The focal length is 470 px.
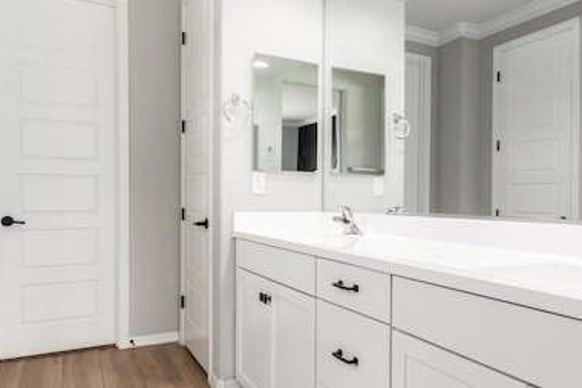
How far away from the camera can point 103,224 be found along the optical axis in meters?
3.21

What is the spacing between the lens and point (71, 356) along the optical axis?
3.06 metres

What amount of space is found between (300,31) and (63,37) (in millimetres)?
1597

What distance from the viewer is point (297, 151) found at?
258 cm

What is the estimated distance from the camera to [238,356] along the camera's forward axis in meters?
2.36

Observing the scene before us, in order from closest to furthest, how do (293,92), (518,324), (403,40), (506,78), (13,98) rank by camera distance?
1. (518,324)
2. (506,78)
3. (403,40)
4. (293,92)
5. (13,98)

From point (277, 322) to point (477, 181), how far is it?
3.15ft

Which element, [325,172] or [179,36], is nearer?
[325,172]

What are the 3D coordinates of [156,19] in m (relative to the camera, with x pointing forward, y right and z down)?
(3.31, -0.90, -1.19)

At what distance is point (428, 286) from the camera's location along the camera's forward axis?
1.09 metres

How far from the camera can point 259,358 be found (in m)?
2.08

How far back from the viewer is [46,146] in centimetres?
308

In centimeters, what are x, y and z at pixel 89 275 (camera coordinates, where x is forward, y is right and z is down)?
(319, -130, 53)

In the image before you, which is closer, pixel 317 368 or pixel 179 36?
pixel 317 368

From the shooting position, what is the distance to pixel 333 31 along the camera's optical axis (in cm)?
256

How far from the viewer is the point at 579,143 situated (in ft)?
4.33

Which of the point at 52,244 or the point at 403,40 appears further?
the point at 52,244

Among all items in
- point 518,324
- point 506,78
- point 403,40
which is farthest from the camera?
point 403,40

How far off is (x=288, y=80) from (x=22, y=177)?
177 centimetres

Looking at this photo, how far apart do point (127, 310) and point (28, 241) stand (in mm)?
739

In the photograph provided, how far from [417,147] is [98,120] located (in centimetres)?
218

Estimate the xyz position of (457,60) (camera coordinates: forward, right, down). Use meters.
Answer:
(1.78, 0.66, -0.52)

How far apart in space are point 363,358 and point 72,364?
7.41 feet
